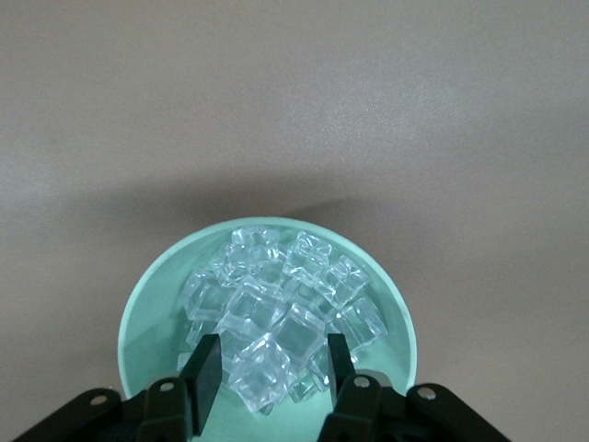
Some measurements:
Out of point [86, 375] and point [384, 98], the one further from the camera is point [86, 375].
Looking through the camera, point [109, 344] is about 21.6 centimeters away.
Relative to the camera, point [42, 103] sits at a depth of 19.2 centimeters.
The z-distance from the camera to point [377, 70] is 18.6 centimeters.
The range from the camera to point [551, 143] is 19.1 centimeters.
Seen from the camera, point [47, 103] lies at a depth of 19.2 centimeters.
